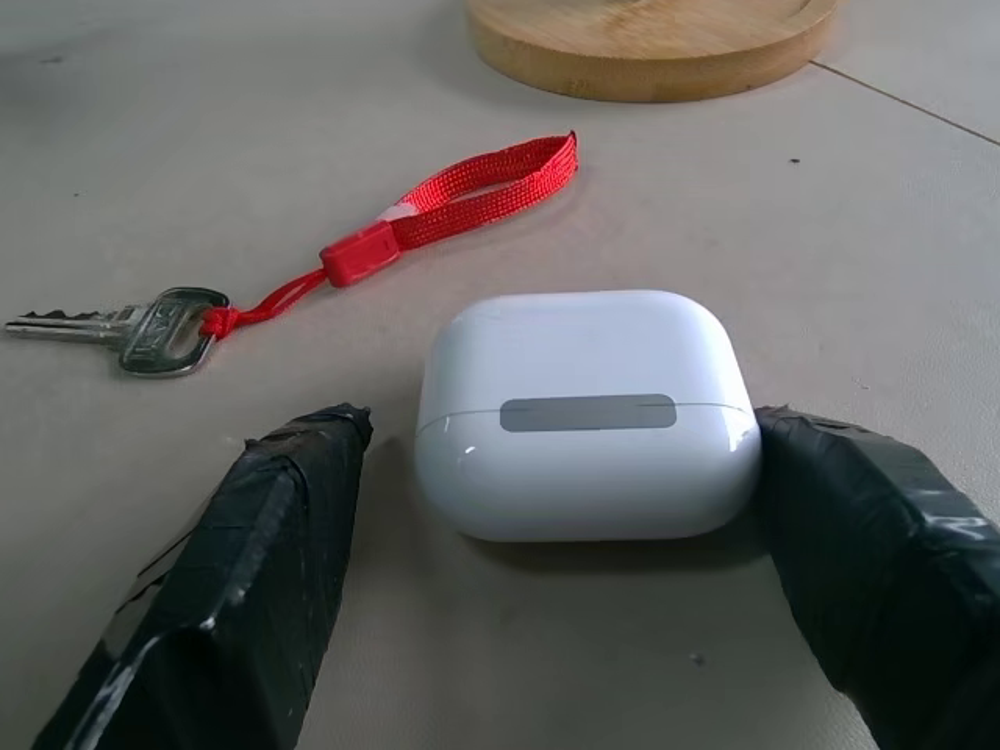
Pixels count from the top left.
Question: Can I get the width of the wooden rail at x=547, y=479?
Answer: Wooden rail not visible

Question: Check whether the camera can see a small white rounded case.
Answer: Yes

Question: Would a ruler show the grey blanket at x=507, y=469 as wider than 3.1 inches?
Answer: Grey blanket not visible

